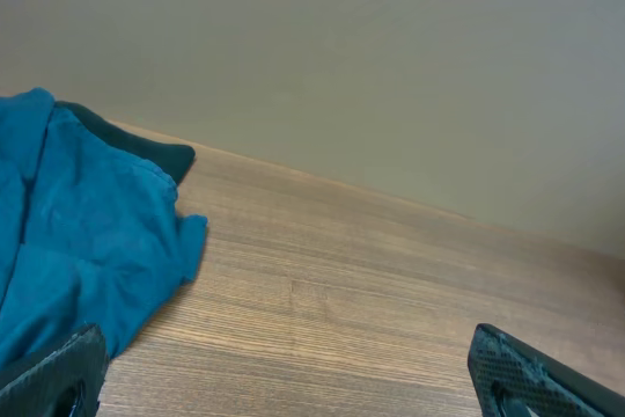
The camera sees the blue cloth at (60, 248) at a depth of 30.7 cm.
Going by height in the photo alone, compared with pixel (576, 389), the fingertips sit higher.
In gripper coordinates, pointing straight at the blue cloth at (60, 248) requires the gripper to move down.
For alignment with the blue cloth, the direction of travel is left.
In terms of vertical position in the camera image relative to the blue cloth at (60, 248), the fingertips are further down.
